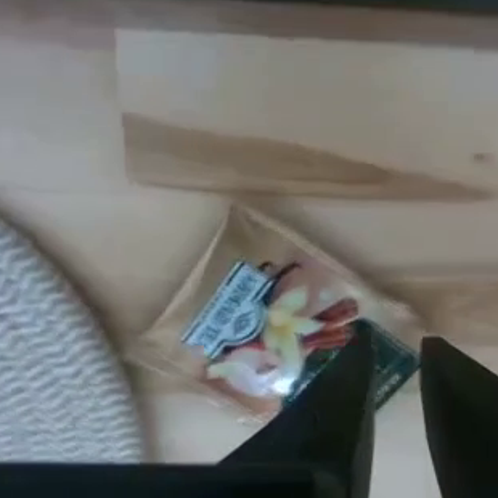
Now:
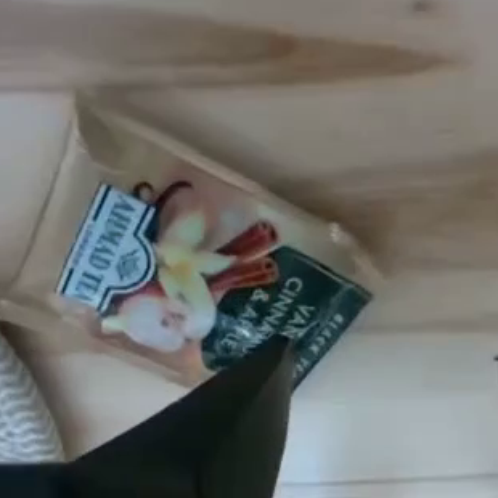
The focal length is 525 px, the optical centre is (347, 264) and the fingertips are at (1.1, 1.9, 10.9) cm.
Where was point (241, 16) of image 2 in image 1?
[357, 154]
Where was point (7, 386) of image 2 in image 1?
[121, 415]
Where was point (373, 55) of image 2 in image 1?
[444, 186]
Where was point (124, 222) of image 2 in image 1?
[247, 290]
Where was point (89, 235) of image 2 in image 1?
[219, 297]
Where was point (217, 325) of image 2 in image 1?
[299, 377]
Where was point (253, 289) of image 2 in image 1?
[333, 350]
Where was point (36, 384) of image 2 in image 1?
[140, 417]
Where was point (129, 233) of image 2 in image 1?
[248, 299]
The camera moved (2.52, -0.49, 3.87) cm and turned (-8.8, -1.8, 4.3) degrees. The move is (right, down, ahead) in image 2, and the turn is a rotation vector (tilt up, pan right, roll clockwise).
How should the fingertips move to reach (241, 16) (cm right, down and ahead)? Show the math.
In image 1: (357, 154)
Lens distortion: small
With the camera's turn undone = (357, 154) rotated by (8.8, 1.8, -4.3) degrees = (363, 65)
Parallax in x = 363 - 241 = 122 px
Pixels from centre = 363 - 347 = 16 px
Depth = (focal length * move right - pixels from centre * move ahead) / parallax = (525 * 2.52 - 16 * 3.87) / 122 = (1323 - 61.92) / 122 = 1261.08 / 122 = 10.3 cm
Right of the camera = (x - centre x) * depth / focal length = (241 - 347) * 10.3 / 525 = -2.1 cm
Down from the camera = (y - centre y) * depth / focal length = (16 - 264) * 10.3 / 525 = -4.9 cm
From the fingertips = (right, down, depth) - fingertips = (-2.1, -4.9, 10.3) - (1.1, 1.9, 10.9) = (-3.2, -6.8, -0.6) cm
Between the fingers? no
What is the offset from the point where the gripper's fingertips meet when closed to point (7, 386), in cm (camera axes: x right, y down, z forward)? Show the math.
In image 1: (121, 415)
Lens distortion: small
With the camera's turn undone = (121, 415) rotated by (8.8, 1.8, -4.3) degrees = (156, 344)
Parallax in x = 156 - 7 = 149 px
Pixels from centre = 156 - 347 = -191 px
Depth = (focal length * move right - pixels from centre * move ahead) / parallax = (525 * 2.52 - (-191) * 3.87) / 149 = (1323 - (-739.17)) / 149 = 2062.17 / 149 = 13.8 cm
Right of the camera: about -9.1 cm
Down from the camera: about 3.2 cm
From the fingertips = (right, down, depth) - fingertips = (-9.1, 3.2, 13.8) - (1.1, 1.9, 10.9) = (-10.2, 1.3, 2.9) cm
Between the fingers? no
